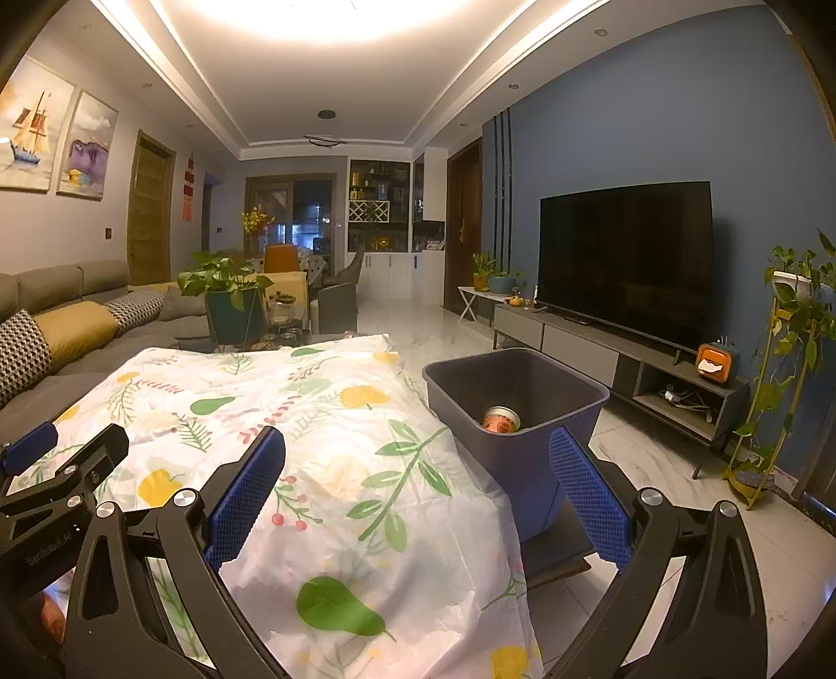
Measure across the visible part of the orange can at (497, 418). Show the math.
Real span ≈ 6.5 cm
Edge pixels: (484, 416), (520, 423)
Span in pixels = √((520 − 484)² + (423 − 416)²) = 37 px
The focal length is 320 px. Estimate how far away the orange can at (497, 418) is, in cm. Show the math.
Depth = focal length × real span / span in pixels = 320 × 6.5 / 37 = 56.2 cm
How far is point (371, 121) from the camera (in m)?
3.536
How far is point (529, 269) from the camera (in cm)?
272.0
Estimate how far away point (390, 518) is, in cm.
27.5
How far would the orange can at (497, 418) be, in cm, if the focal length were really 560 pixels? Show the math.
Depth = focal length × real span / span in pixels = 560 × 6.5 / 37 = 98.4 cm
